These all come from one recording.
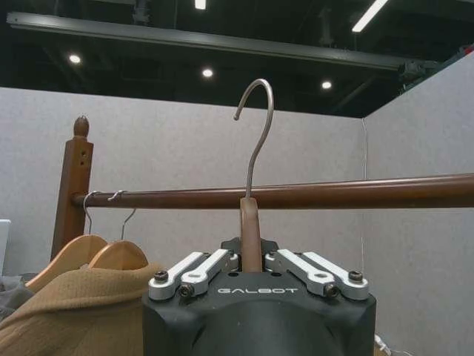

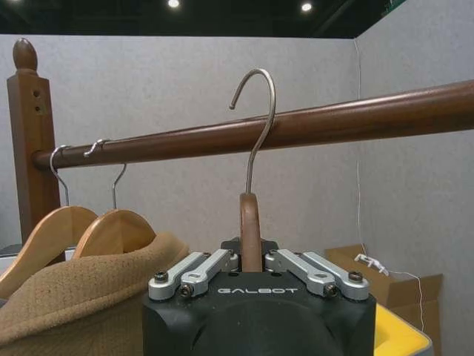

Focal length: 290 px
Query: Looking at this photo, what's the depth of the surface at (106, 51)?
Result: roughly 1.65 metres
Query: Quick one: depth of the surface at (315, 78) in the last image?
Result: roughly 1.86 metres
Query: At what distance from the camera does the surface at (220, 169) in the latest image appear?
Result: roughly 1.78 metres
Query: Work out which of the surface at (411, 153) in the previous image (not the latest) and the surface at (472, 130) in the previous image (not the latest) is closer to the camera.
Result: the surface at (472, 130) in the previous image (not the latest)
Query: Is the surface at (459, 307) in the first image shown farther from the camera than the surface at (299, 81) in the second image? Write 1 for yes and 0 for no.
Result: 0
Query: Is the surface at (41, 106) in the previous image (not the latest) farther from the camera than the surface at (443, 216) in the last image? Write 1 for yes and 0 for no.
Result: 1
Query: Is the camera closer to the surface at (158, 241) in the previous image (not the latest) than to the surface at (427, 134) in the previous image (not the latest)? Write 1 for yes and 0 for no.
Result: 0
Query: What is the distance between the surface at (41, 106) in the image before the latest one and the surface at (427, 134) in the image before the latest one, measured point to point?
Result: roughly 2.31 metres
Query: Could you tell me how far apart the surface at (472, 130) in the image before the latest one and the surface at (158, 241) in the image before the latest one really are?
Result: roughly 1.75 metres
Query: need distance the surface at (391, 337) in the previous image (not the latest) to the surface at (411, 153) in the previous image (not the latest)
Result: roughly 1.07 metres
